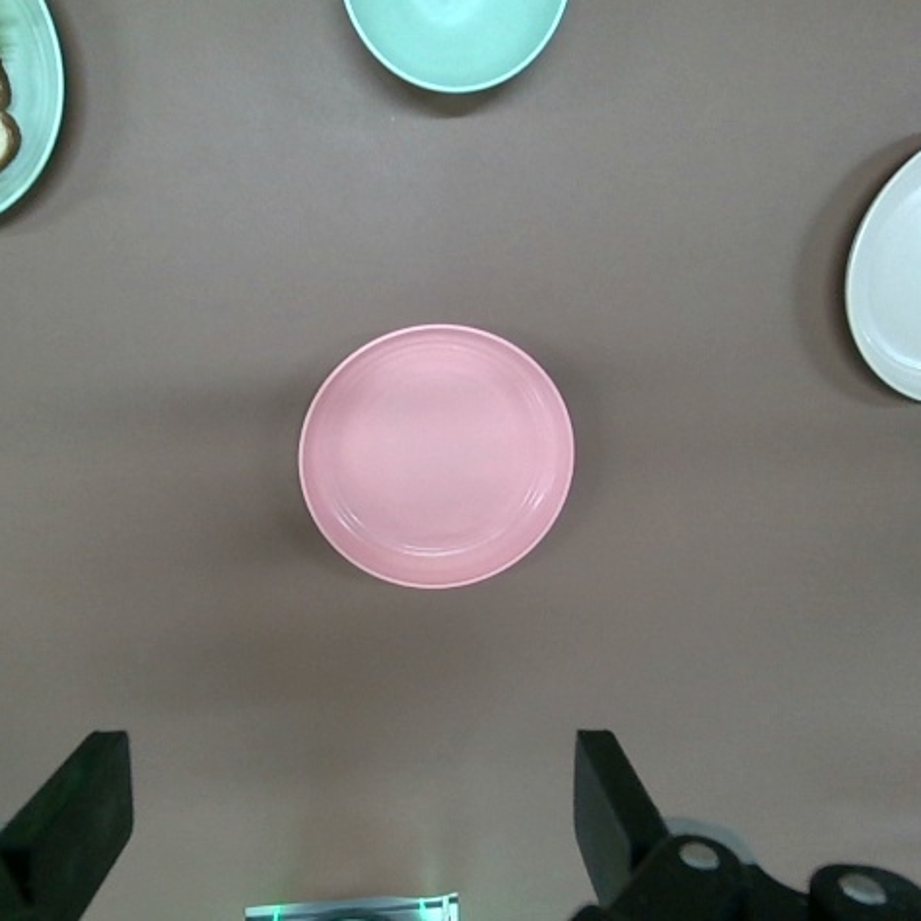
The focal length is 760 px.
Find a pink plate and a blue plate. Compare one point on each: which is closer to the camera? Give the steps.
Pink plate: at (438, 436), depth ≈ 56.1 cm
Blue plate: at (445, 37), depth ≈ 47.4 cm
Comparison: 47.4 < 56.1
Answer: blue plate
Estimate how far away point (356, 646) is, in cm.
61.1
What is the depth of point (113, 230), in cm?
50.9
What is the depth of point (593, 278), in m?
0.54
